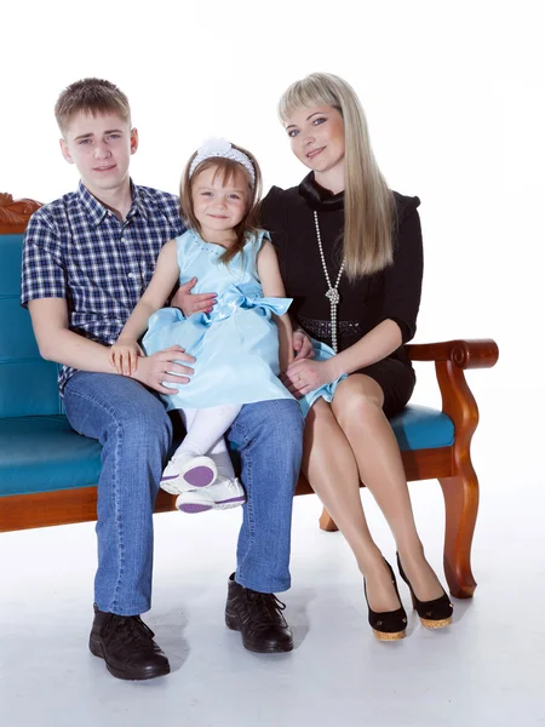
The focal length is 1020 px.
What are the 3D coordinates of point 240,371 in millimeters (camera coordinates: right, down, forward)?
(-81, 20, 2576)

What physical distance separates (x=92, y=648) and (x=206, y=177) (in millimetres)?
1292

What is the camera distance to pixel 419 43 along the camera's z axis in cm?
523

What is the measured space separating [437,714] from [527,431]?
118 inches

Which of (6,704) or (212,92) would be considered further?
(212,92)

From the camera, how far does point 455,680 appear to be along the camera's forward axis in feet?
8.04

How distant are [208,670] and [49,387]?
3.45ft

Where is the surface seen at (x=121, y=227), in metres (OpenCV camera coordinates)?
(-0.44, -0.40, 2.98)

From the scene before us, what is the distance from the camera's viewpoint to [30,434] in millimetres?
2709

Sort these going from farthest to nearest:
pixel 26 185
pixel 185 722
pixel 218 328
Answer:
pixel 26 185
pixel 218 328
pixel 185 722

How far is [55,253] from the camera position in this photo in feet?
9.39

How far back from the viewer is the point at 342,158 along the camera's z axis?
3.04 meters

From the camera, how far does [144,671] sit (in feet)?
7.97

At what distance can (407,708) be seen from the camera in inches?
91.2

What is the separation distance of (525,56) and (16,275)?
3422 mm

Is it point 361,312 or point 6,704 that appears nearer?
point 6,704

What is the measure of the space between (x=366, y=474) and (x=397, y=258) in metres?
0.69

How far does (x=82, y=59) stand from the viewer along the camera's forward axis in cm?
469

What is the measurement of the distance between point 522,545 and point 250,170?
161 cm

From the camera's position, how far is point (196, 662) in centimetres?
257

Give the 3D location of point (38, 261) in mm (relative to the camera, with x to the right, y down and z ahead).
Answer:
(-652, -285, 2830)

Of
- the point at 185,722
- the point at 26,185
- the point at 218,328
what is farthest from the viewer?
the point at 26,185
